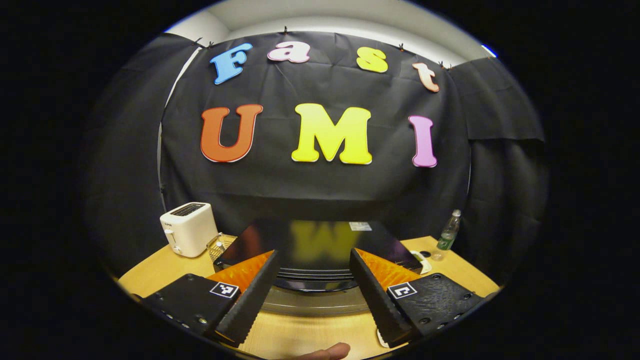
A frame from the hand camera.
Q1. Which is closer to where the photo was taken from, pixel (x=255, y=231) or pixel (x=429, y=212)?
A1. Pixel (x=255, y=231)

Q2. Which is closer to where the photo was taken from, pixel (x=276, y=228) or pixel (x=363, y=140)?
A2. Pixel (x=276, y=228)

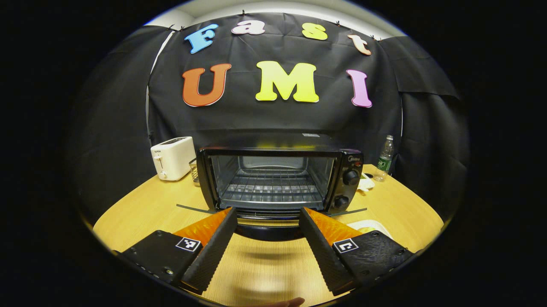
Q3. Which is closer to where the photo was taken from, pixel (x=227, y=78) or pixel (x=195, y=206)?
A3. Pixel (x=195, y=206)

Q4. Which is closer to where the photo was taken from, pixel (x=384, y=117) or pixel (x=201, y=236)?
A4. Pixel (x=201, y=236)

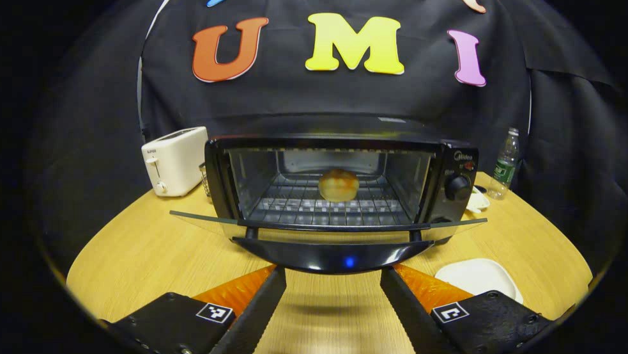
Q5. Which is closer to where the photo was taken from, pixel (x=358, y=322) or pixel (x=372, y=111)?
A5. Pixel (x=358, y=322)

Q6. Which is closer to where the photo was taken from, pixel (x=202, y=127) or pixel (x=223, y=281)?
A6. Pixel (x=223, y=281)

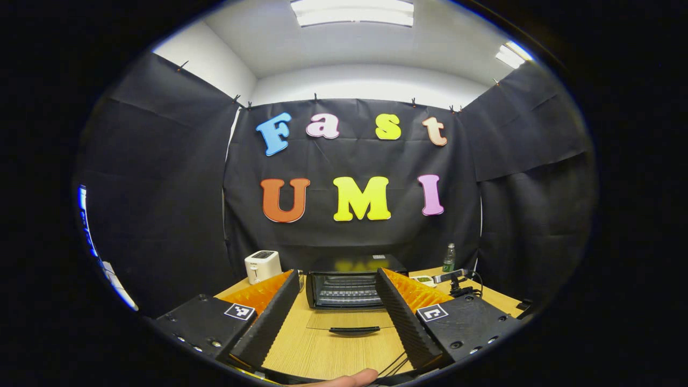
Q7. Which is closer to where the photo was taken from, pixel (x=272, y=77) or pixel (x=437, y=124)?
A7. Pixel (x=437, y=124)

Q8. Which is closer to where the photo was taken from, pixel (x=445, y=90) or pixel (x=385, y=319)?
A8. Pixel (x=385, y=319)

